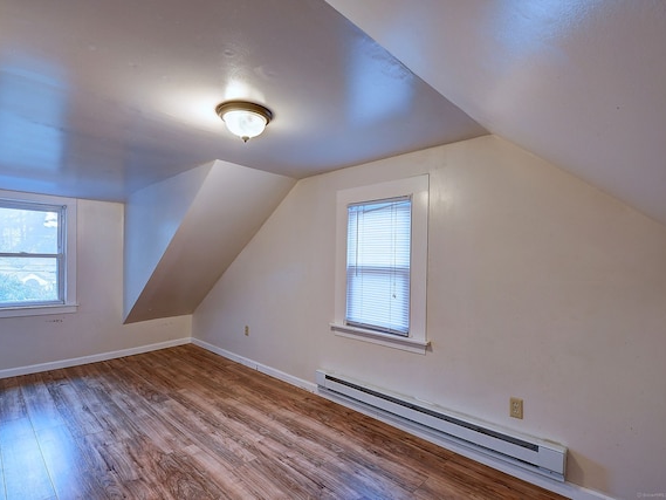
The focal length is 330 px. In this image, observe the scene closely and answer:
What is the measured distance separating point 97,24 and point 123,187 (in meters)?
2.84

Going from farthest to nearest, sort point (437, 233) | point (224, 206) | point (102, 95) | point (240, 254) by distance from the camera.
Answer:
point (240, 254), point (224, 206), point (437, 233), point (102, 95)

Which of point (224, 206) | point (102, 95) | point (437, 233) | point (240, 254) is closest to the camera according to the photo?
point (102, 95)

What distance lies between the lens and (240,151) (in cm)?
252

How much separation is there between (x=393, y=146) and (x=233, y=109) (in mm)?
1169

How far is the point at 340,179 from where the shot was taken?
9.84 feet

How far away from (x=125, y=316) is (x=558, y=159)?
15.4 feet

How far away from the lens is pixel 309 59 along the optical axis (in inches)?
52.5

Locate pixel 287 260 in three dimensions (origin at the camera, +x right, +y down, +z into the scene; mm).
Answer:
(-481, 111, 3480)

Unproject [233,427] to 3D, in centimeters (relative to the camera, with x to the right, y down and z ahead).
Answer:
(-76, 136, 252)

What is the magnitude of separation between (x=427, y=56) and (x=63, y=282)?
178 inches

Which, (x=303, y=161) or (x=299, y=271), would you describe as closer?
(x=303, y=161)

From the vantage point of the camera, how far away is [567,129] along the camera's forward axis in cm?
126

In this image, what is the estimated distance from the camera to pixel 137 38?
46.9 inches

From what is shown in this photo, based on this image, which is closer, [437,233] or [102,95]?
[102,95]

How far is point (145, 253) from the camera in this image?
3.72 metres

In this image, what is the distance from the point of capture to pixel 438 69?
1253 millimetres

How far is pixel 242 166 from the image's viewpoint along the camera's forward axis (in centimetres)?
290

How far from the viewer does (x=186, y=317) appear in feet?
16.0

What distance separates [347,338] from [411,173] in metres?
1.48

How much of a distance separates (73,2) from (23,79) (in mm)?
718

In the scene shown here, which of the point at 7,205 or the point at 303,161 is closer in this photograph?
the point at 303,161

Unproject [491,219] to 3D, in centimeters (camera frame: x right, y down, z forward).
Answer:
(101, -20, 217)
